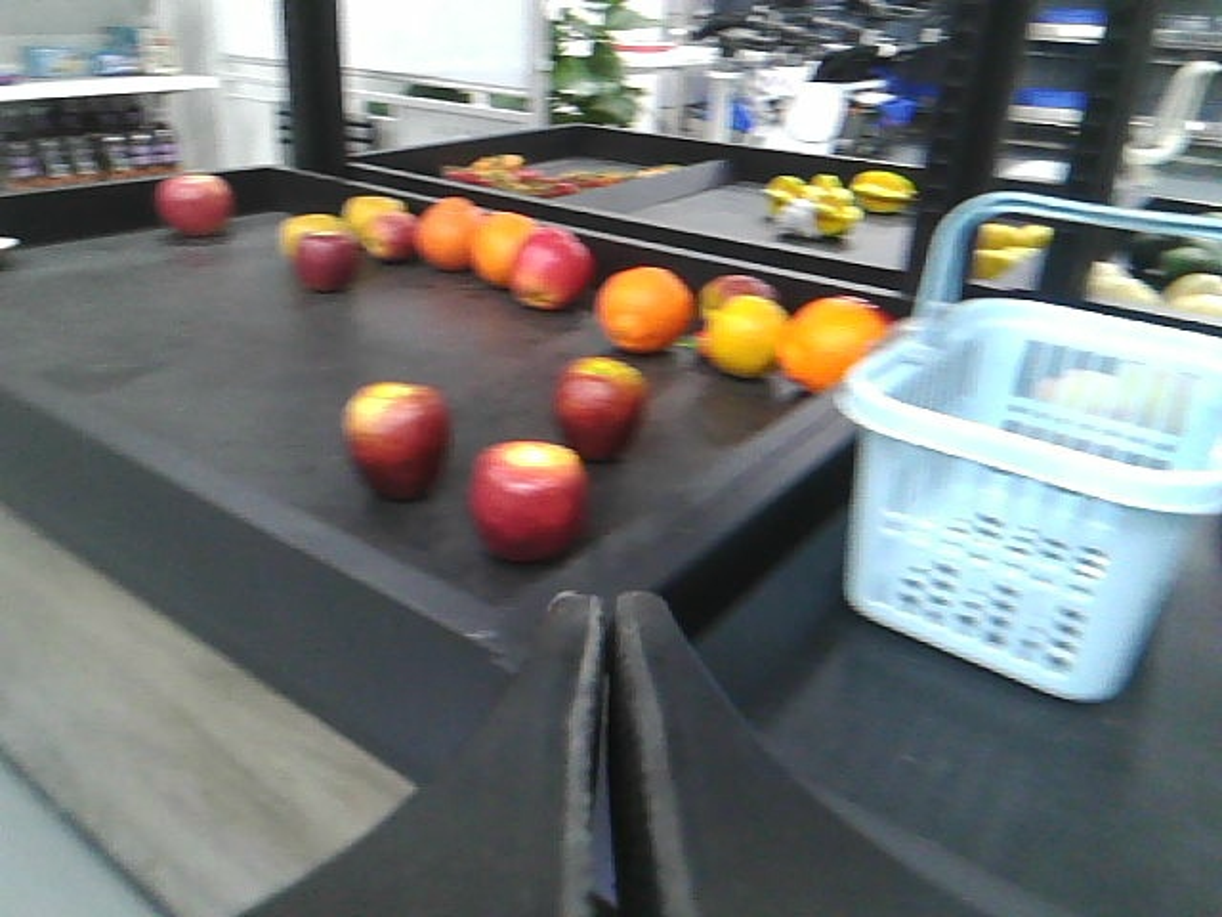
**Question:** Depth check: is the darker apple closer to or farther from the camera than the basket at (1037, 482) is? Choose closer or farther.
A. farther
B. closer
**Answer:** A

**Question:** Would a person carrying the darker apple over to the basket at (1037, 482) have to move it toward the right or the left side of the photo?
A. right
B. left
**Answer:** A

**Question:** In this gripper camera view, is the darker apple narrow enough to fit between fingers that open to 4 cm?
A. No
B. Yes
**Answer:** A

